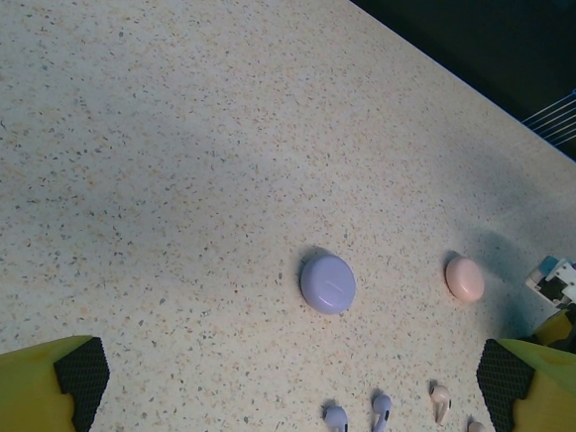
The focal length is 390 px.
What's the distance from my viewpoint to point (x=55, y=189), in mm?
244 millimeters
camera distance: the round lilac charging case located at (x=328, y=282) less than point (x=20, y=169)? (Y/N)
N
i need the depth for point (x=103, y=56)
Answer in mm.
294 millimeters
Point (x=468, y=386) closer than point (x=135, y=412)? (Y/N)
N
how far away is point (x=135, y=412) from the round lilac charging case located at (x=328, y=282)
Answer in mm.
161 millimeters
